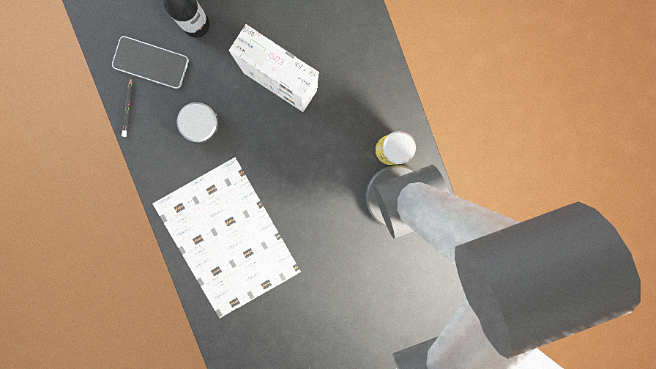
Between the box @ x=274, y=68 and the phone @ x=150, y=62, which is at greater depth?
the phone
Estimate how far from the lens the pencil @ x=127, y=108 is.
1.052 m
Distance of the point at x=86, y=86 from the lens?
1.847 m
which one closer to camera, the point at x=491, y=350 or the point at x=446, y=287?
the point at x=491, y=350
